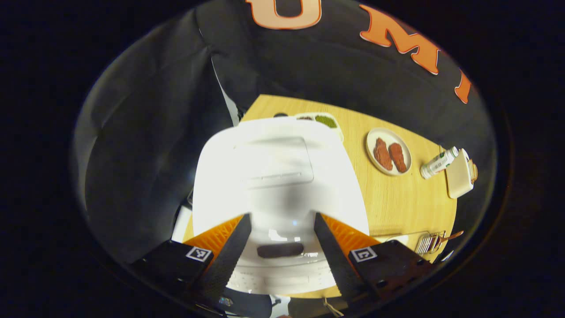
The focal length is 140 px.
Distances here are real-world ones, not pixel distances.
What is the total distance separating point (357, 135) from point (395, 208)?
0.995ft

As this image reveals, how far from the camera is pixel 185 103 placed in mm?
510

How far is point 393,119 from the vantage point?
47.2 cm

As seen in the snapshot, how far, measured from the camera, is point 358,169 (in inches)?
14.54

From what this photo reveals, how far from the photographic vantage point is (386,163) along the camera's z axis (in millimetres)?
354

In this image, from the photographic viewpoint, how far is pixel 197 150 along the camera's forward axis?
0.724 meters

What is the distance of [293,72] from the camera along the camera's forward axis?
1.687 feet

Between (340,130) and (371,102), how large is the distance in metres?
0.250

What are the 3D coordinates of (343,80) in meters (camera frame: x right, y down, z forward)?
(0.247, -0.378, 0.446)

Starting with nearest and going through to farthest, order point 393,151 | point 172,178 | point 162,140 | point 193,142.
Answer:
point 393,151, point 162,140, point 172,178, point 193,142

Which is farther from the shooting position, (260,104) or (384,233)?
(260,104)

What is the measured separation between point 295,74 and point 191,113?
1.824 ft

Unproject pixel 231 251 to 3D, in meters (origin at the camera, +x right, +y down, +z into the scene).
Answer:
(-0.041, 0.081, 0.085)

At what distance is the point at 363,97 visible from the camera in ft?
1.552

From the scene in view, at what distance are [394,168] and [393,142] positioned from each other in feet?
0.439

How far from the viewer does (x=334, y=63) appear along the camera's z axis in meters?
0.392

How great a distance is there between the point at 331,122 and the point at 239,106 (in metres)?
0.713

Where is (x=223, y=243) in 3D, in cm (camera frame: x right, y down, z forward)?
(-4.7, 7.3, 8.8)

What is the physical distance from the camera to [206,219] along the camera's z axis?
154mm

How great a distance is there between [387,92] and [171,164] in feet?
3.354

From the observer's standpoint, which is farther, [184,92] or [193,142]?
[193,142]

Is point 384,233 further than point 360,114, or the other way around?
point 360,114

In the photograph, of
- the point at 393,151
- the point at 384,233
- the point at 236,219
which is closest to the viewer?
the point at 236,219
